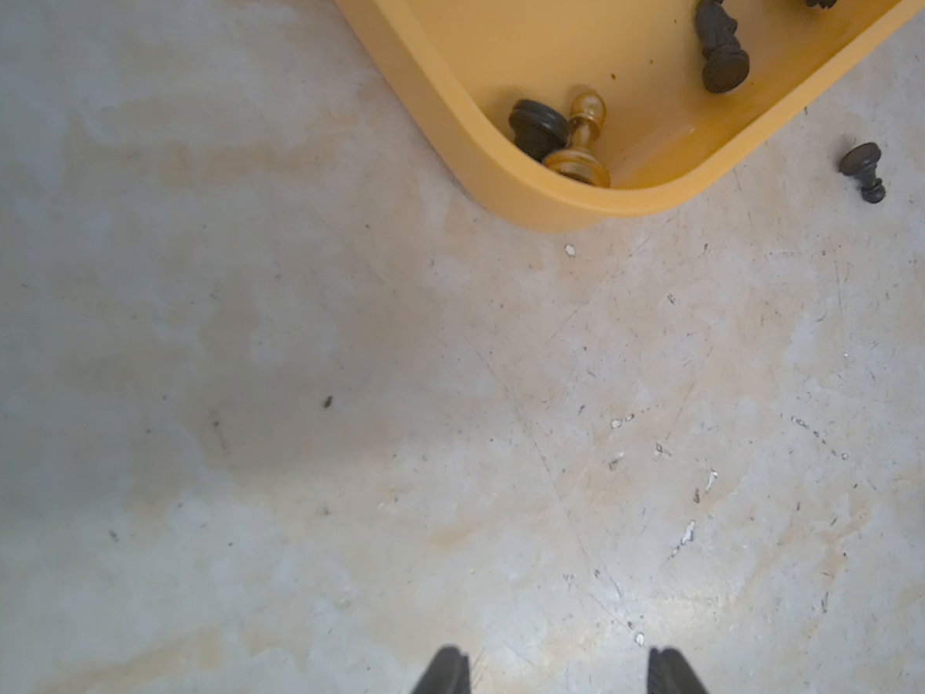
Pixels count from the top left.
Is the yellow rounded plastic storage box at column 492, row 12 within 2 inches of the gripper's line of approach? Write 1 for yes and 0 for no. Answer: 0
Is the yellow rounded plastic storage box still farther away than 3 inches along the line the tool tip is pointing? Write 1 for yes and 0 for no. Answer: 1
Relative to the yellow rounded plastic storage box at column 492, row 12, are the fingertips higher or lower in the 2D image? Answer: lower
